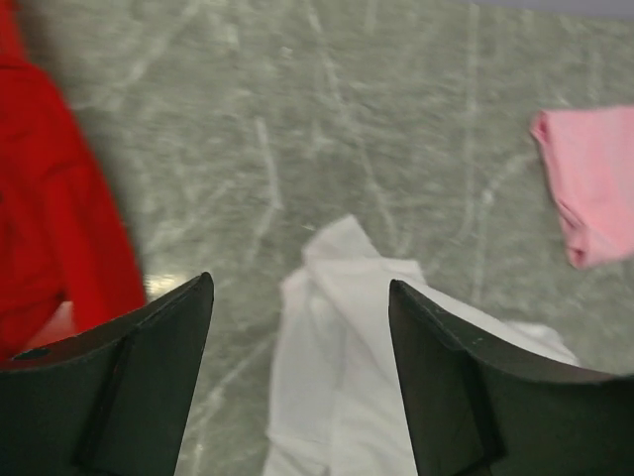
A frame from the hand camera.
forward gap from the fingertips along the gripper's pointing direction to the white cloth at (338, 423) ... 2.0 centimeters
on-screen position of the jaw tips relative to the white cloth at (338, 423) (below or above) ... above
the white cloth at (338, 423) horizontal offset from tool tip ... right 2.8 centimeters
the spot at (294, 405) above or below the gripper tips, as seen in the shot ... below
